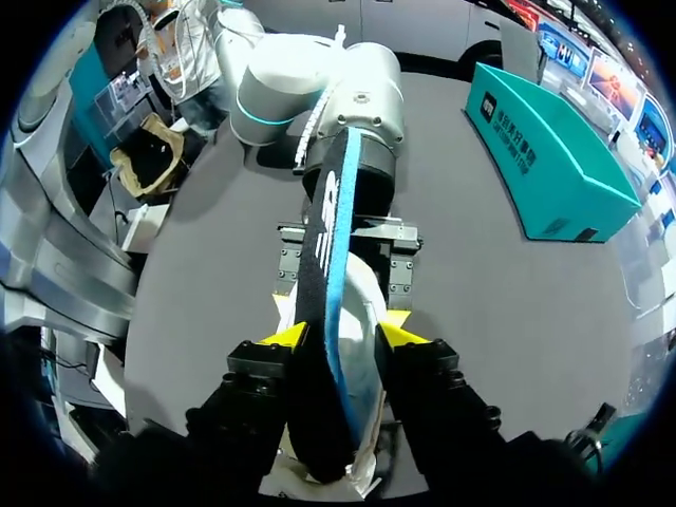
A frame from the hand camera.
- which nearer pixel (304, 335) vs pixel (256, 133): Pixel (304, 335)
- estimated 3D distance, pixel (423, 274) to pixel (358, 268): 5.2 inches
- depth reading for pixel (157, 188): 46.4 inches
